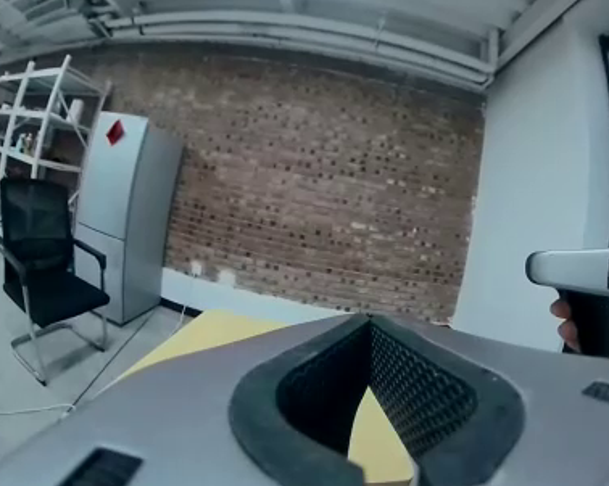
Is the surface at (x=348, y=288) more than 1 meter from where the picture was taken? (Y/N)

Y

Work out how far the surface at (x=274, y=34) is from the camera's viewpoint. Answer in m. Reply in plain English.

The camera sees the surface at (x=274, y=34) at a depth of 1.52 meters.

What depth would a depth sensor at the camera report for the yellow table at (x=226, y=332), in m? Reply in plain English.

Looking through the camera, the yellow table at (x=226, y=332) is about 0.78 meters away.

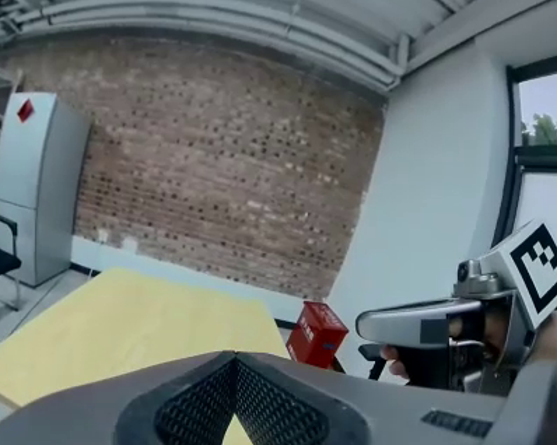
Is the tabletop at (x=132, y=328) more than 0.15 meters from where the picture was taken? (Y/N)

Y

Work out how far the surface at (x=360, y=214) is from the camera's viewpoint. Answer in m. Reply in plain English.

The camera sees the surface at (x=360, y=214) at a depth of 2.02 meters.

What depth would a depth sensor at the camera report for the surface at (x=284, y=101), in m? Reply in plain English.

Looking through the camera, the surface at (x=284, y=101) is about 1.74 meters away.

